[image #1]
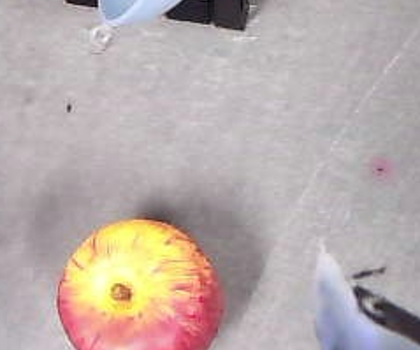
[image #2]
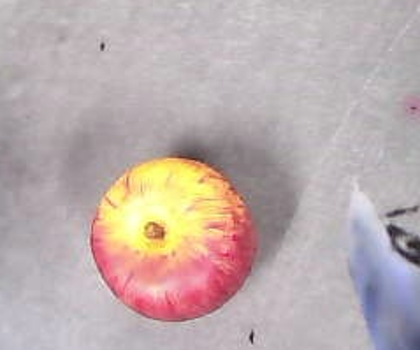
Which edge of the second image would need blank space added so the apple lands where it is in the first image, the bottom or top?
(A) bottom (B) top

B

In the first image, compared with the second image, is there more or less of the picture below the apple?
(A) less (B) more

A

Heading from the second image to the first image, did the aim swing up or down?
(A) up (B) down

A

